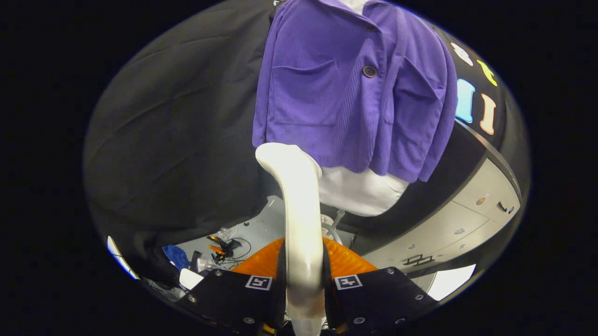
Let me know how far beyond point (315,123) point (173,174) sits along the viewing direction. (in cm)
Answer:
30.3
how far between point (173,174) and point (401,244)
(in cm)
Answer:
106.7
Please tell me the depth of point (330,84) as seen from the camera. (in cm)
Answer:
20.4
